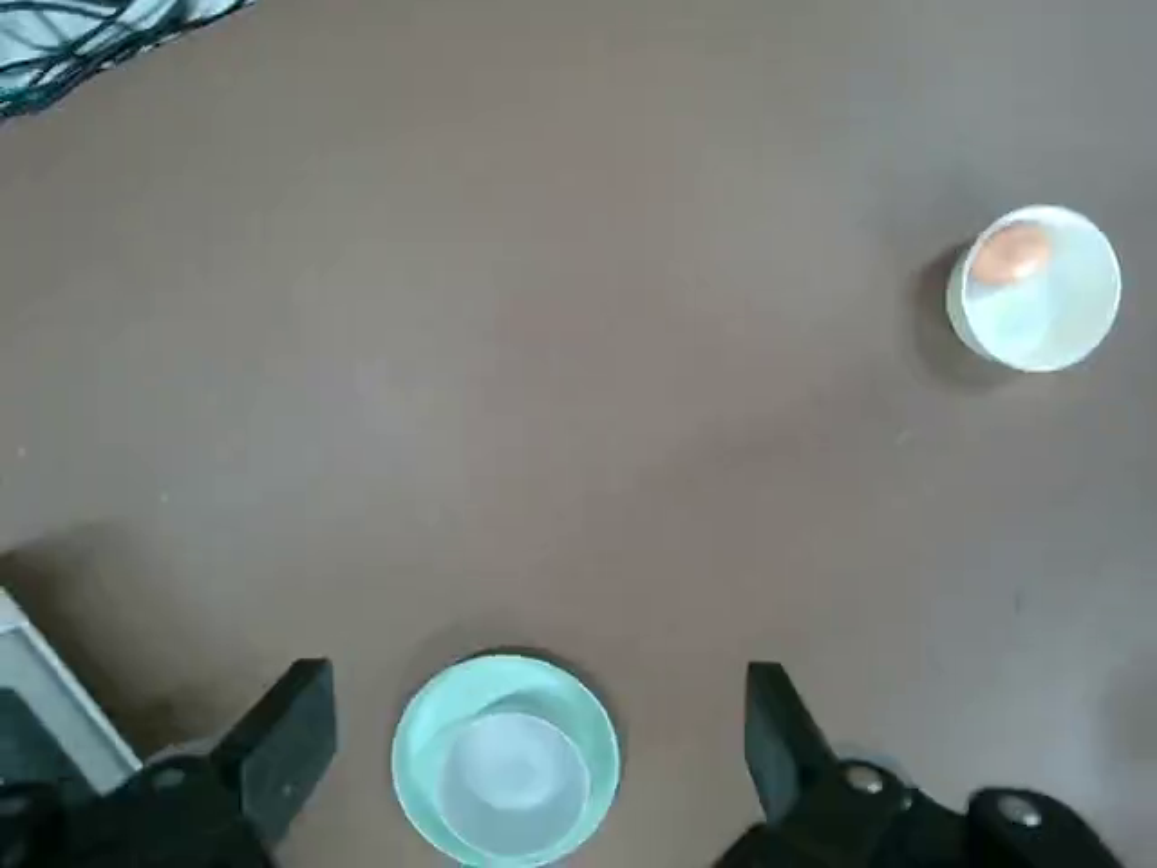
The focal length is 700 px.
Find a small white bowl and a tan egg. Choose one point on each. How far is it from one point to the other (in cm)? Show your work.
Small white bowl: at (1038, 324), depth ≈ 55.9 cm
Tan egg: at (1015, 254), depth ≈ 52.9 cm
Difference in the image plane ≈ 6.1 cm
Depth difference = 55.9 − 52.9 = 3.0 cm
Straight-line distance = √(difference in the image plane² + depth difference²) = √(6.1² + 3.0²) = 6.8 cm
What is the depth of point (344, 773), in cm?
59.3
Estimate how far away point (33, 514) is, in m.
0.57
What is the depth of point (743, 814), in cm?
59.7
